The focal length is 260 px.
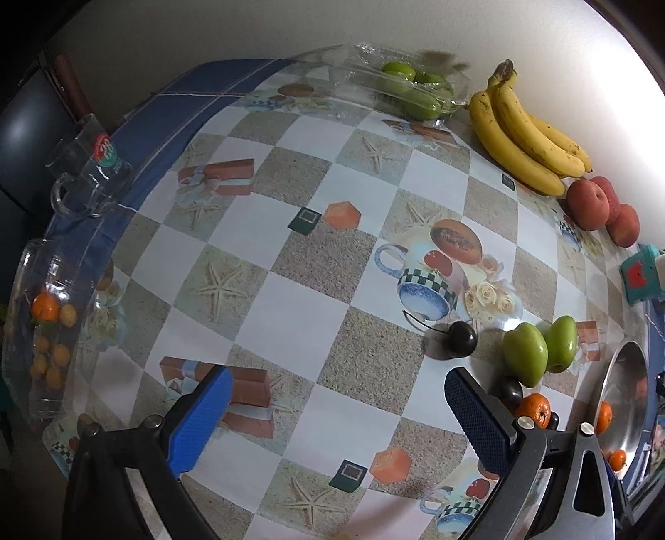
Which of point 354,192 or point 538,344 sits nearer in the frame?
point 538,344

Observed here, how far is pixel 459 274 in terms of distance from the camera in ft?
0.645

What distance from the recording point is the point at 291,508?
13.7 cm

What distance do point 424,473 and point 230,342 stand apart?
17.7 cm

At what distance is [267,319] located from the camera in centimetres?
18.0

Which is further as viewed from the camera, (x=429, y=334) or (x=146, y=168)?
(x=146, y=168)

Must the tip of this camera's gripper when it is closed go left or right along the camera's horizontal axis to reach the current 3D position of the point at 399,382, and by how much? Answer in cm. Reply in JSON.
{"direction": "right", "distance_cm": 4.5}

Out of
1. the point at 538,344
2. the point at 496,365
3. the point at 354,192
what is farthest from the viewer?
the point at 354,192

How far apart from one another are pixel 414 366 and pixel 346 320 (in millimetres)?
61

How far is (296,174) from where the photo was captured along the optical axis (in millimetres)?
219

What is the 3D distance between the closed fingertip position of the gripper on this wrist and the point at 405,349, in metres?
0.069

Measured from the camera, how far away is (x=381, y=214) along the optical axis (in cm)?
21.0

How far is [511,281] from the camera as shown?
0.197 metres

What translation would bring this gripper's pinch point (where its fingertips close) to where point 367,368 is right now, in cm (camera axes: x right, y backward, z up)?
(2.1, -4.3, -1.9)

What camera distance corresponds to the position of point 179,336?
17.2cm

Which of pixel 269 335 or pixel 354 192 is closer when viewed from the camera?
pixel 269 335

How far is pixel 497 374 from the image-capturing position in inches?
6.82

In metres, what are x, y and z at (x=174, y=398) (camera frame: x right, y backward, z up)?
(-0.126, -0.157, -0.083)

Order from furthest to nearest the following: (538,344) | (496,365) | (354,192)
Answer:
(354,192) > (496,365) > (538,344)

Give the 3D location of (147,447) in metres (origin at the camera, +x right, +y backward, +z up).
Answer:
(-0.055, -0.048, -0.045)

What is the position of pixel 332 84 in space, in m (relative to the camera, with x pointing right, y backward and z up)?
(-0.006, -0.264, 0.284)

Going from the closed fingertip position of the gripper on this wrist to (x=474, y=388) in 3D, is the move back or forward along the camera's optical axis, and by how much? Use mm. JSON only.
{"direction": "back", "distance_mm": 45}

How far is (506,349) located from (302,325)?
0.159 meters

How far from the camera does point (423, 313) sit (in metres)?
0.186

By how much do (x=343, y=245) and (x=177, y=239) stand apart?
15.2 centimetres

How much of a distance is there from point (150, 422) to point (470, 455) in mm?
212

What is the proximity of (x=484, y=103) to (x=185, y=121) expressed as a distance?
39.7cm
